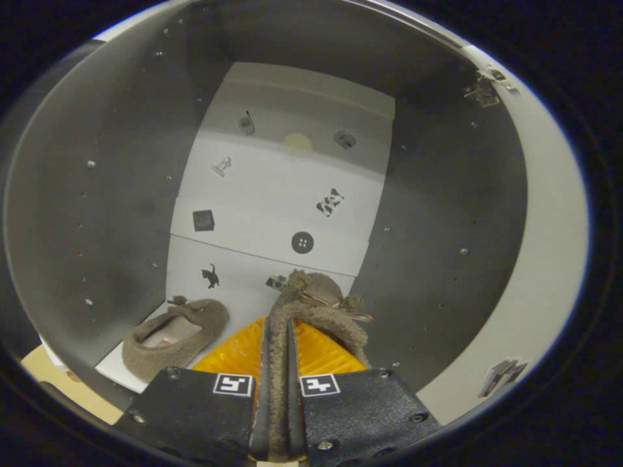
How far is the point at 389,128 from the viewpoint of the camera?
353mm

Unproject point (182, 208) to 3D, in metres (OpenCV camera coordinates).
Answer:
(-0.213, -0.051, 0.307)

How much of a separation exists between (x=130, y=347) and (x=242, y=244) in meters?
0.248

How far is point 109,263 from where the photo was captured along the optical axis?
15.4 cm

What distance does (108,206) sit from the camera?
13.9 centimetres

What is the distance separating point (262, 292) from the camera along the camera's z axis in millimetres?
348

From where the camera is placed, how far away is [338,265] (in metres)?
0.360

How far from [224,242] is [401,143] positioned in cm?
36.4

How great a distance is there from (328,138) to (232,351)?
1.208 feet

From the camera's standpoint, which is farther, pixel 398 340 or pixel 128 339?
pixel 398 340

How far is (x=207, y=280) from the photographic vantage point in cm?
33.1

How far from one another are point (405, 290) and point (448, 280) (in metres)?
0.068

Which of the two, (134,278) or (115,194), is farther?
(134,278)

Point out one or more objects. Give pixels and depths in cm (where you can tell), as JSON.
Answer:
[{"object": "button", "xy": [303, 242], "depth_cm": 34.9}, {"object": "cat", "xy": [210, 276], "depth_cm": 33.1}, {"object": "open cabinet", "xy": [82, 214]}, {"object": "brown shoe", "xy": [319, 305]}, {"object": "back panel", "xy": [270, 214], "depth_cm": 33.5}, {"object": "white cabinet floor", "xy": [115, 366]}]

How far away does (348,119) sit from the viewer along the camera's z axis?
339mm

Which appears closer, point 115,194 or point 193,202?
point 115,194

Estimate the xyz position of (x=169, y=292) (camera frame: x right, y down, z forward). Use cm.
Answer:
(-26.6, 12.9, 32.5)

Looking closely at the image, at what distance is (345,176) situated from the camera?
35.0 cm
